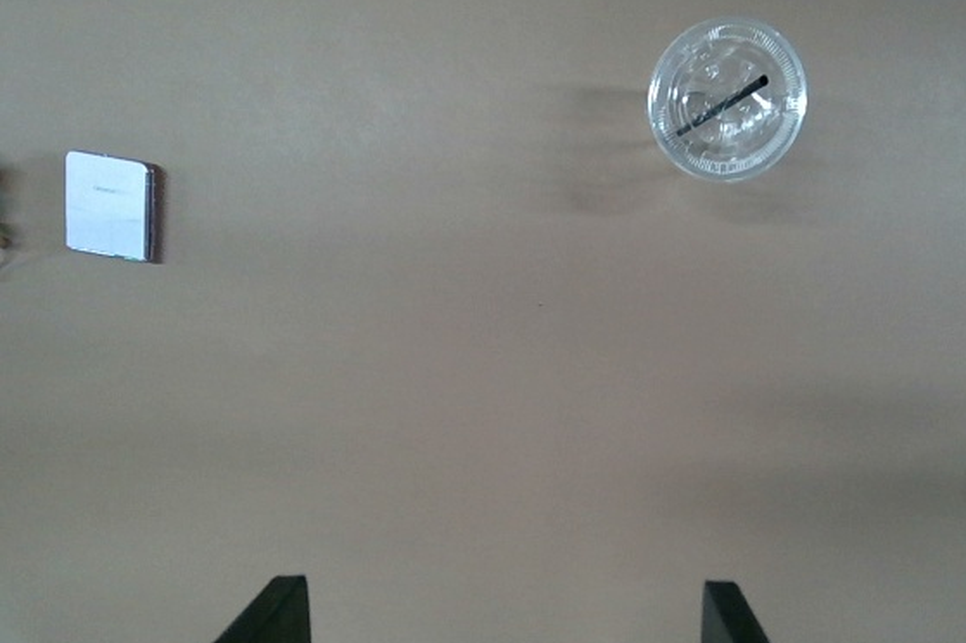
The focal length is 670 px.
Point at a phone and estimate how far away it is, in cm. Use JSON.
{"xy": [113, 206], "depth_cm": 57.9}
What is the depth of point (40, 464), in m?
0.654
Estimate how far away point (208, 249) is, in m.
0.600
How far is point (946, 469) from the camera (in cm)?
60.5
